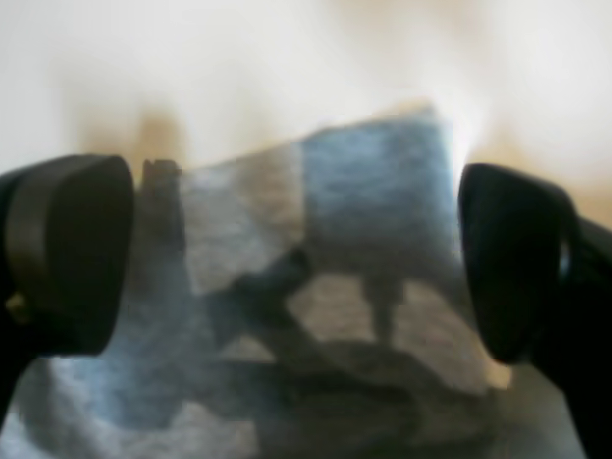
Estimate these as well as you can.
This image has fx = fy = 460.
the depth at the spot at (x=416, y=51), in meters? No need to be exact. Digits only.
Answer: 0.11
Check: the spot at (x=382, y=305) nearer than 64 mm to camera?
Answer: no
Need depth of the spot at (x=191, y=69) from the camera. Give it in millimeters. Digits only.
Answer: 125
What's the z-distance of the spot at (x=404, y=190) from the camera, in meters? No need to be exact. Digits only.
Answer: 0.12
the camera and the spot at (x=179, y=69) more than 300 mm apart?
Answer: no
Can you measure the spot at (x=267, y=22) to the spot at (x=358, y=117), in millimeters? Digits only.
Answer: 33
